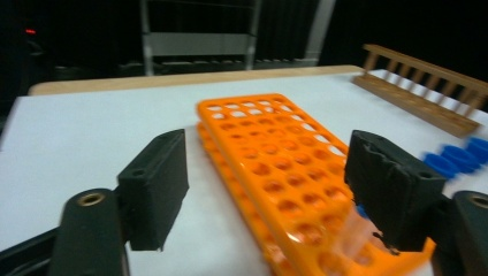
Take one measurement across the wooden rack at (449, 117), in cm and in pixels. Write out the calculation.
True span ≈ 21.3 cm
Opposite edges: (364, 72), (474, 110)
Apparent span = √((474 − 364)² + (110 − 72)²) = 116 px
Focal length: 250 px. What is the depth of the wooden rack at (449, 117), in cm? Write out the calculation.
Distance = focal length × true span / apparent span = 250 × 21.3 / 116 = 45.9 cm
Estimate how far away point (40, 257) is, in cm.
5.7
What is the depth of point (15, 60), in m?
1.091
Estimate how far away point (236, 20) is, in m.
2.109
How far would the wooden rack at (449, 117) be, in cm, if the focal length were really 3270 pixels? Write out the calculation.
Distance = focal length × true span / apparent span = 3270 × 21.3 / 116 = 600.4 cm
